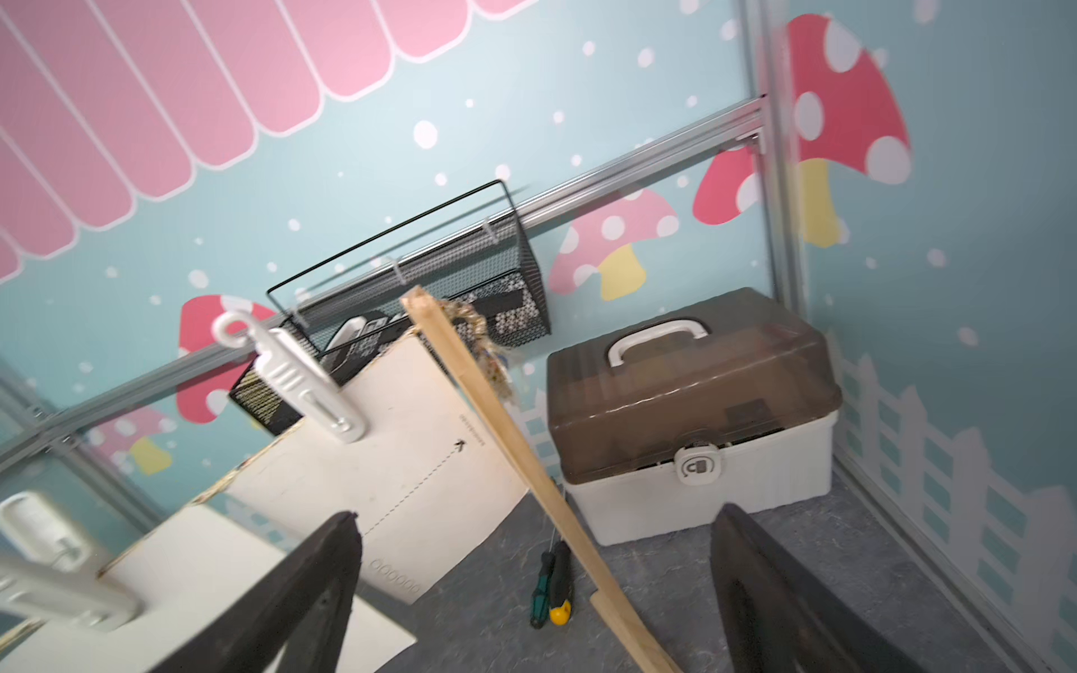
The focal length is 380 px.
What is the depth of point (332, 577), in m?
0.085
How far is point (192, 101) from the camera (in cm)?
48.8
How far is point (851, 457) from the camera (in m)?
0.516
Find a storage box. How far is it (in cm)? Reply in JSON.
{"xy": [693, 402], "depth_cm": 42.8}
